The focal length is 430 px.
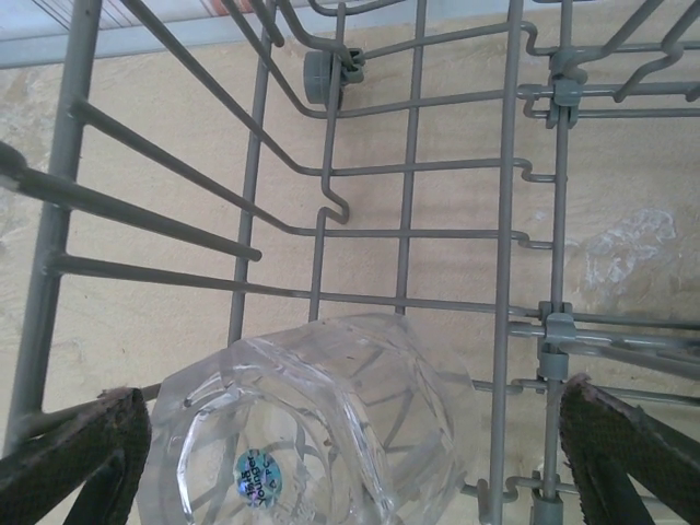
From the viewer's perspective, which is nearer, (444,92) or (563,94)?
(563,94)

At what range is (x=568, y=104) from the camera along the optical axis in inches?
7.95

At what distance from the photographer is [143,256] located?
0.262 m

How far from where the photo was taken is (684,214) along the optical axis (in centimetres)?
20.1

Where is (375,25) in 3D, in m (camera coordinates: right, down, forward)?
(0.018, -0.138, 0.249)

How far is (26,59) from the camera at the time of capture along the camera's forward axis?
0.317 meters

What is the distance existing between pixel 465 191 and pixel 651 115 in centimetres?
9.5

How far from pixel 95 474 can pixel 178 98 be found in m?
0.249

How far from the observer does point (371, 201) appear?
234 mm

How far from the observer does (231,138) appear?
0.260 meters

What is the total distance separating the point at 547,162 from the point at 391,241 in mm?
90

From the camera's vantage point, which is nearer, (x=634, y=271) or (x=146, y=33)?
(x=634, y=271)

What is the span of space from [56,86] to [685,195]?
15.32 inches

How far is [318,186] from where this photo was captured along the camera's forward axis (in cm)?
24.2

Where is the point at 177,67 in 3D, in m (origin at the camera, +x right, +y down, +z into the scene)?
(-0.110, -0.126, 0.276)

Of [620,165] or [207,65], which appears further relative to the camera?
[207,65]

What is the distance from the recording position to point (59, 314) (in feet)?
0.883
